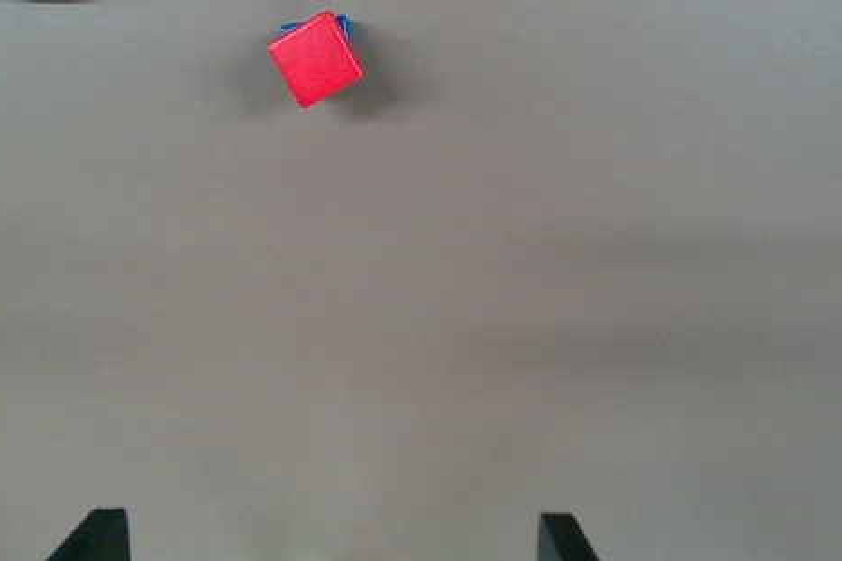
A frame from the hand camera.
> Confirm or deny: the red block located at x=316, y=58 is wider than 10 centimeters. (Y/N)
N.
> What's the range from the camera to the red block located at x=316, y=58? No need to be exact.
Its depth is about 48 centimeters.
